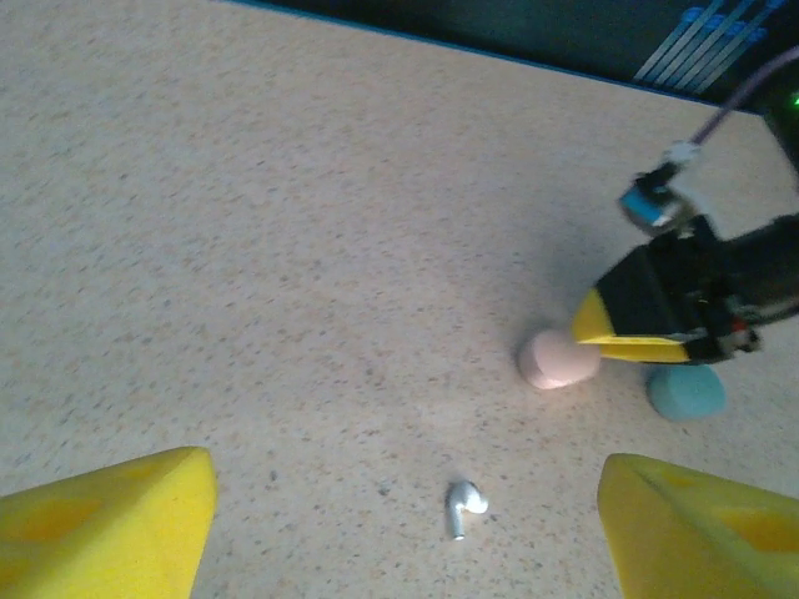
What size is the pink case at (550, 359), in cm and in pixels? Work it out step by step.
Physical size ≈ 6.1 cm
Endpoints: (518, 369), (597, 346)
Size in pixels = √((597 − 518)² + (369 − 346)²) = 82 px
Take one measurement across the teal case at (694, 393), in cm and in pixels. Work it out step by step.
Physical size ≈ 6.2 cm
Endpoints: (646, 393), (725, 393)
Size in pixels = 725 − 646 = 79 px
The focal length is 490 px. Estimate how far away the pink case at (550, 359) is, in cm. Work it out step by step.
Distance from the camera = focal length × physical size ÷ size in pixels = 490 × 6.1 ÷ 82 = 36.5 cm
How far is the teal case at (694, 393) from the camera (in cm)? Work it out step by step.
Distance from the camera = focal length × physical size ÷ size in pixels = 490 × 6.2 ÷ 79 = 38.5 cm
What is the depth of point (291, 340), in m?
0.307
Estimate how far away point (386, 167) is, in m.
0.400
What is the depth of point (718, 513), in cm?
6.5
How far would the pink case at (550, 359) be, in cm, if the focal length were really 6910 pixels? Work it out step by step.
Distance from the camera = focal length × physical size ÷ size in pixels = 6910 × 6.1 ÷ 82 = 514.0 cm
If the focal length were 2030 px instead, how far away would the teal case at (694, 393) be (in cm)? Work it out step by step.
Distance from the camera = focal length × physical size ÷ size in pixels = 2030 × 6.2 ÷ 79 = 159.3 cm
